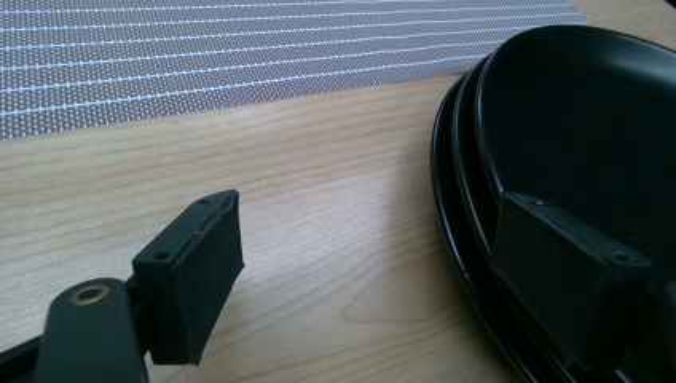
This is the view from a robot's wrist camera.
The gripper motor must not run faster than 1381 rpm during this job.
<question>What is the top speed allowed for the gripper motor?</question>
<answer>1381 rpm</answer>
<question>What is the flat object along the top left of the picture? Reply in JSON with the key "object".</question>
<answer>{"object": "grey woven placemat with white stripes"}</answer>
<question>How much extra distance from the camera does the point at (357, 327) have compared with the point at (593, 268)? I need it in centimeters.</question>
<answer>6.3 centimetres.</answer>
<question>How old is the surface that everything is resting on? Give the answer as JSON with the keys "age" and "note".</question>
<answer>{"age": null, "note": "can't tell its age from the photo"}</answer>
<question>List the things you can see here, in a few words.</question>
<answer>Stacked black plates, striped placemat, wooden surface, gripper fingers</answer>
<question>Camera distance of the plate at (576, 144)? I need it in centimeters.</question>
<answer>17.5 centimetres.</answer>
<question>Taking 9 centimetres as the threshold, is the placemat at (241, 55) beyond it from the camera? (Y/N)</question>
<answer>Y.</answer>
